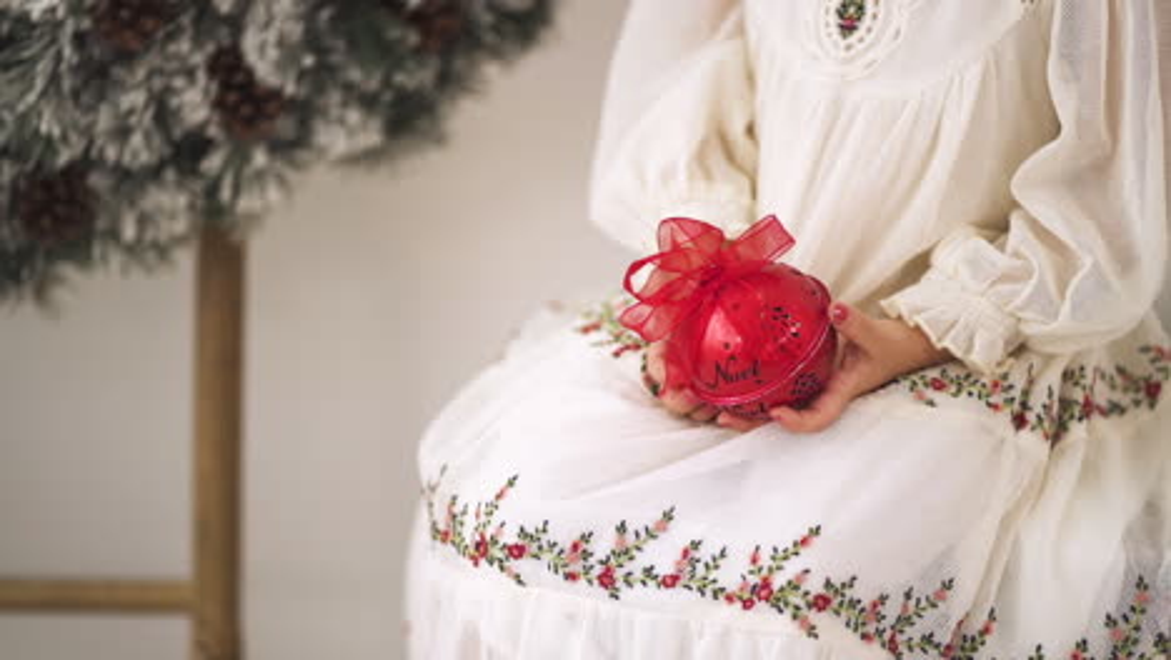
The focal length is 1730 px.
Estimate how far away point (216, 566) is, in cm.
125.7
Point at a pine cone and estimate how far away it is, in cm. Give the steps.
Location: (243, 96)
Opposite edges: (216, 51), (266, 136)
Span in the image = √((266 - 216)² + (136 - 51)²) = 99 px
True span ≈ 6.2 cm
Distance from the camera = focal length · true span / span in the image = 1730 · 6.2 / 99 = 108.3 cm
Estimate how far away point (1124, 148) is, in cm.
86.4
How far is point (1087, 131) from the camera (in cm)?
86.6
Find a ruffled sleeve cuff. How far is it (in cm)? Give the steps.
Location: (959, 321)
Opposite edges: (902, 291), (1014, 348)
Span in the image = √((1014 - 902)² + (348 - 291)²) = 126 px
True span ≈ 6.3 cm
Distance from the camera = focal length · true span / span in the image = 1730 · 6.3 / 126 = 86.5 cm
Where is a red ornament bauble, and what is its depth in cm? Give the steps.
Location: (734, 318)
Opposite edges: (659, 253), (819, 391)
Span in the image = √((819 - 659)² + (391 - 253)²) = 211 px
True span ≈ 9.9 cm
Distance from the camera = focal length · true span / span in the image = 1730 · 9.9 / 211 = 81.2 cm
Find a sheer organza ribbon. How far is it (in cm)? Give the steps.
Location: (694, 276)
Opposite edges: (626, 326), (774, 216)
Span in the image = √((774 - 626)² + (326 - 216)²) = 184 px
True span ≈ 8.8 cm
Distance from the camera = focal length · true span / span in the image = 1730 · 8.8 / 184 = 82.7 cm
